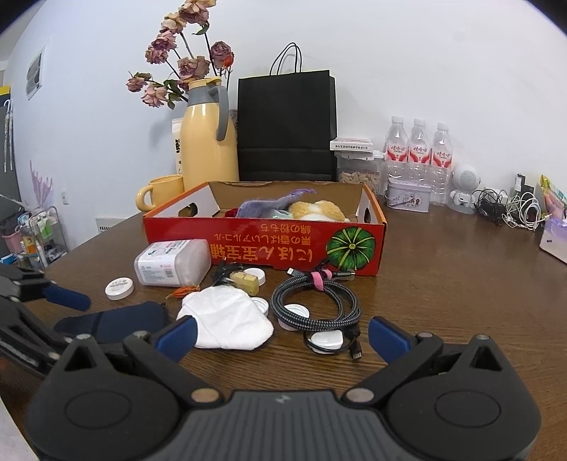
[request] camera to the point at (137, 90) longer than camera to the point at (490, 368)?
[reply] yes
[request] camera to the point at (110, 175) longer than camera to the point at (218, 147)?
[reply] yes
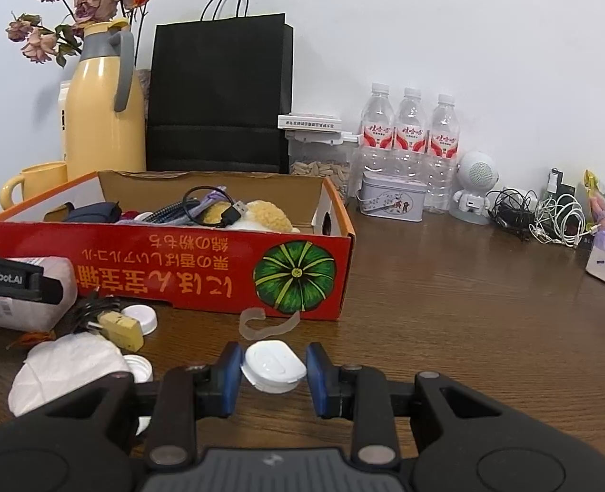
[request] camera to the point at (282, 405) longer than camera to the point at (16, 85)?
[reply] no
